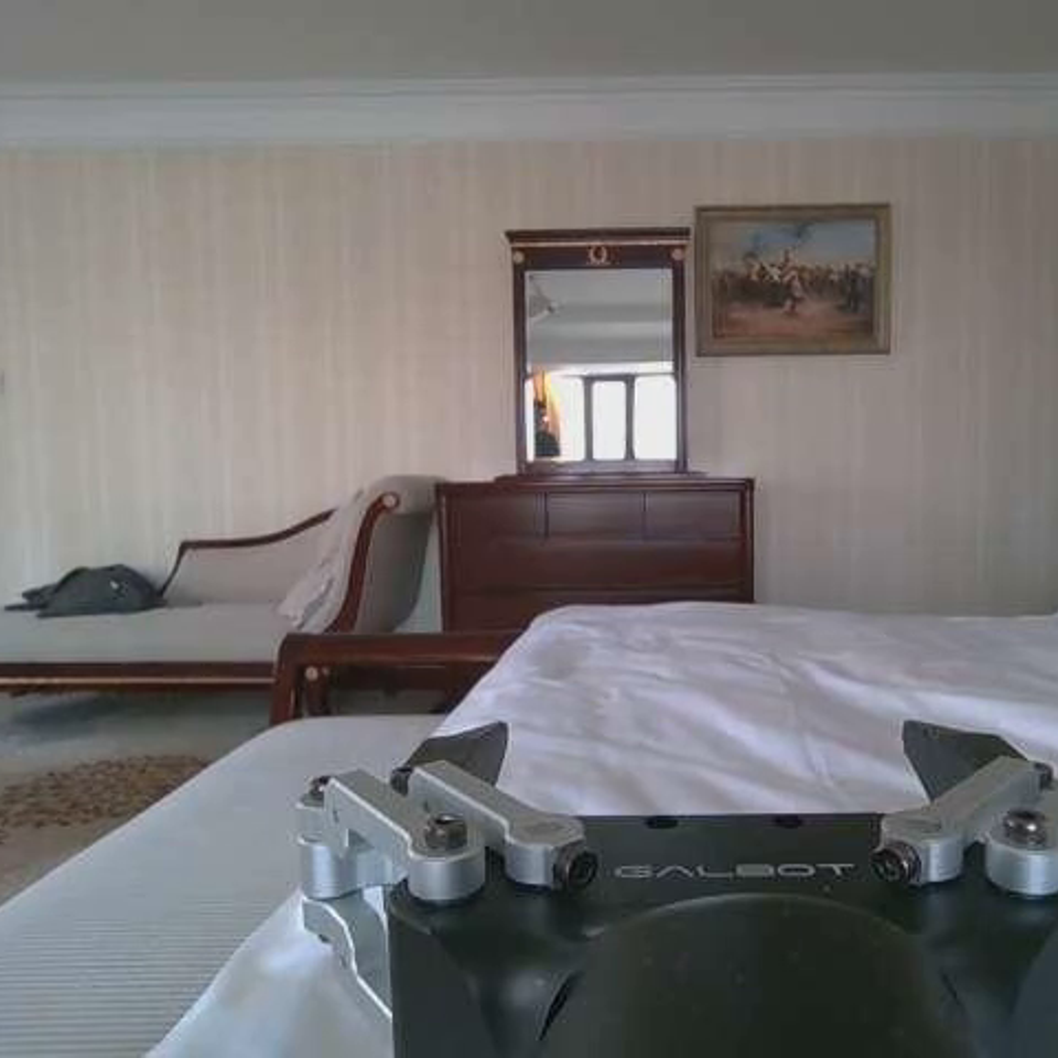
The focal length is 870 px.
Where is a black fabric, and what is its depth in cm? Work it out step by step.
Position in the image: (106, 589)
Edge pixels: (22, 595), (154, 586)
Apparent span = sqrt((154 - 22)^2 + (595 - 586)^2) = 132 px
Actual span ≈ 52.3 cm
Depth = focal length * actual span / apparent span = 870 * 52.3 / 132 = 344.7 cm
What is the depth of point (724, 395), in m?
3.636
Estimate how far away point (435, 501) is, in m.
3.190
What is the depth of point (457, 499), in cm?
317.7
